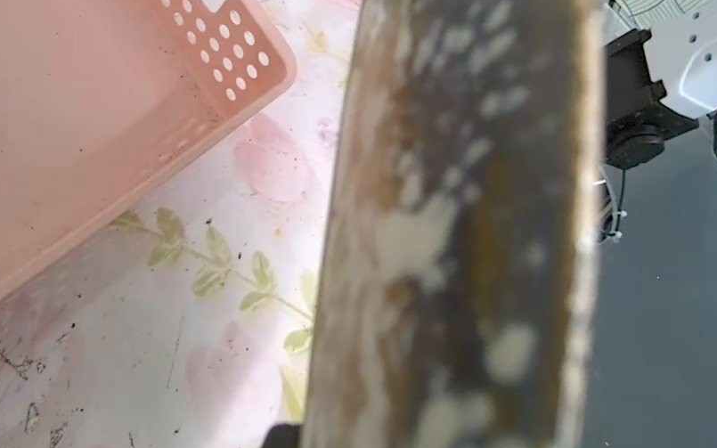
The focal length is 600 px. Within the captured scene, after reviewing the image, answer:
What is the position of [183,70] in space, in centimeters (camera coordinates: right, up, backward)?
(-12.1, 9.9, -39.9)

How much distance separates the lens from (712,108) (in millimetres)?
439

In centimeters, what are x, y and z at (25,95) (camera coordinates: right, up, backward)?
(-19.5, 7.1, -34.0)

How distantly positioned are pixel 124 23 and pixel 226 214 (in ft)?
0.451

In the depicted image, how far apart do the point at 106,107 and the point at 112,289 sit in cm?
10.4

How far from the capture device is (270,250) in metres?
0.409

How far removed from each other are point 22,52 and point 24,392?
0.178m

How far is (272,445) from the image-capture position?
8.5cm

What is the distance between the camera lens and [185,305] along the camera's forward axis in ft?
1.213

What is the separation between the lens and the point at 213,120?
404 mm

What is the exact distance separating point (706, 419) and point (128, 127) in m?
0.576

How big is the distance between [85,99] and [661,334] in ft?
1.797

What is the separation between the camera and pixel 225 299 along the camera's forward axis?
1.263 ft

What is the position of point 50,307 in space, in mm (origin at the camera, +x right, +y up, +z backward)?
(-166, -40, -330)

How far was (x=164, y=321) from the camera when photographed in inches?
14.24

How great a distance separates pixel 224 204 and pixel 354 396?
1.145 feet

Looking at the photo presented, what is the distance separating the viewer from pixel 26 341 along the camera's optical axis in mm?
321

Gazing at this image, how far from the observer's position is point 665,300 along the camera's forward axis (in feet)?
2.060
